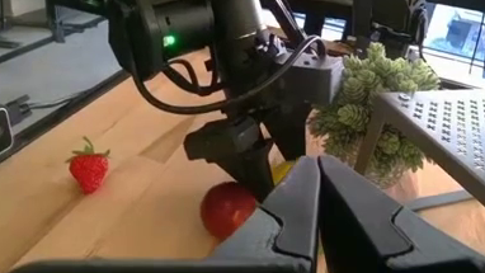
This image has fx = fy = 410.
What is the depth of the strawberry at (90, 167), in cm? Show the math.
True size: about 3.2 cm
Edges: (74, 156), (104, 177)
Size in pixels = sqrt((104 - 74)^2 + (177 - 156)^2) = 37 px
Depth = focal length * true size / size in pixels = 410 * 3.2 / 37 = 35.5 cm
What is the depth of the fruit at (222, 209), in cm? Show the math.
True size: about 4.4 cm
Edges: (205, 227), (244, 188)
Size in pixels = sqrt((244 - 205)^2 + (227 - 188)^2) = 55 px
Depth = focal length * true size / size in pixels = 410 * 4.4 / 55 = 32.8 cm
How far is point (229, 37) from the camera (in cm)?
33.7
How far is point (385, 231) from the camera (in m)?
0.065
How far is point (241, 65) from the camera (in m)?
0.343
